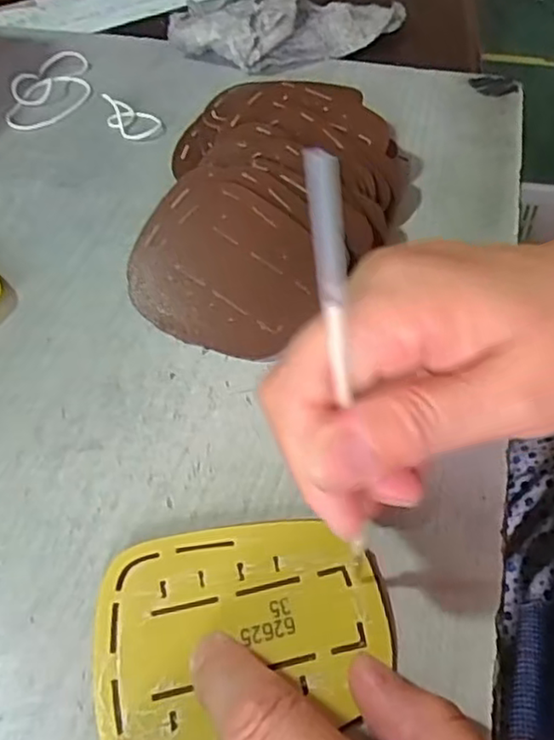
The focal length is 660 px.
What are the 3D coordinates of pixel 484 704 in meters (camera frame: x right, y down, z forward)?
(0.058, 0.094, 0.181)

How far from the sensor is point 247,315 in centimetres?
27.9

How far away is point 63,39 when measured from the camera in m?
0.481

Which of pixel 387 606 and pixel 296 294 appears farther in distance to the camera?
pixel 296 294

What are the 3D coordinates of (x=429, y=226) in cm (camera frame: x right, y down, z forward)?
(7.6, -7.2, 32.2)

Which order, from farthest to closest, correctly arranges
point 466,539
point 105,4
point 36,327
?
point 105,4, point 36,327, point 466,539

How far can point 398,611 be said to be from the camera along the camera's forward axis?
20.2 centimetres

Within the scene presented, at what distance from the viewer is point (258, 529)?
0.721 feet

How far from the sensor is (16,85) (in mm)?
420

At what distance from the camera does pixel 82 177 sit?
36.5 cm

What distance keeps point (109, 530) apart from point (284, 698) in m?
0.098

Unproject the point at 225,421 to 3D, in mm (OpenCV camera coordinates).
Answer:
(-19, 20, 253)

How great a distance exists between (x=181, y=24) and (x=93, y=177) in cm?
14.8

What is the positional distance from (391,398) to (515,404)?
1.28 inches

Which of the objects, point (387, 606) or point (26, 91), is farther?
point (26, 91)

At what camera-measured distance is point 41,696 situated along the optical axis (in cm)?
19.4

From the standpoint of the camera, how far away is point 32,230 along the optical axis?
33.8 centimetres

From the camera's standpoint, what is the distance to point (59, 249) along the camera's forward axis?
1.075 feet

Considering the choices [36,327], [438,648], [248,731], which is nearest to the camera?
[248,731]

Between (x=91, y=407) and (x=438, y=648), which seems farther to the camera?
(x=91, y=407)

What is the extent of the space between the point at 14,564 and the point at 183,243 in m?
0.146

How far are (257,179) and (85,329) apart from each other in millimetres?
102

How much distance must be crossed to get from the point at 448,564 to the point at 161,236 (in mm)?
187
